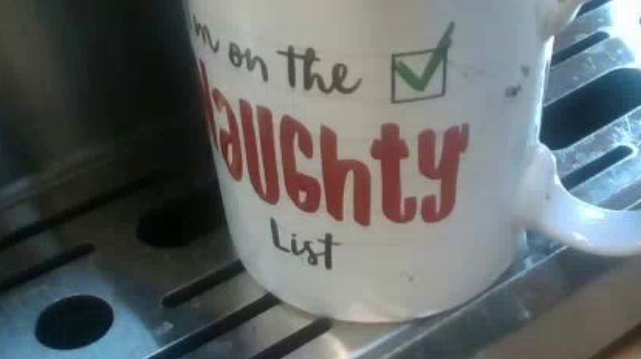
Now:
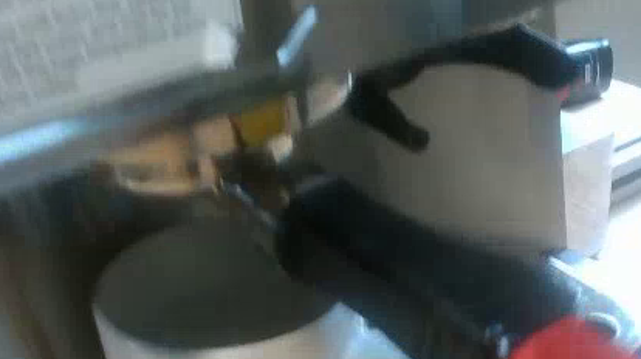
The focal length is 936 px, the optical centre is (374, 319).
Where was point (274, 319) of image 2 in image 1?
out of view
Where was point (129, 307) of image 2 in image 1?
out of view
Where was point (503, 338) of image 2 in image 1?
out of view
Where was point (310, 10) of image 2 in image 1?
out of view
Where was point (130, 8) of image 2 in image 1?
out of view
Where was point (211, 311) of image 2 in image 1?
out of view
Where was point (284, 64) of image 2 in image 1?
out of view
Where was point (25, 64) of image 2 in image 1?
out of view
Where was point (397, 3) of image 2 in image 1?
out of view
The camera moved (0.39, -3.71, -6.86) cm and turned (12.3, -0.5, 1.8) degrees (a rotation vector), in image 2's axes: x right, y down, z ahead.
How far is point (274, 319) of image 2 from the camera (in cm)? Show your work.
Same point in image 1: out of view, so can't triangulate
Depth by eye: about 25.3 cm
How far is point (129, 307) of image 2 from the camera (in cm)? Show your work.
Same point in image 1: out of view, so can't triangulate
Depth by eye: about 26.2 cm
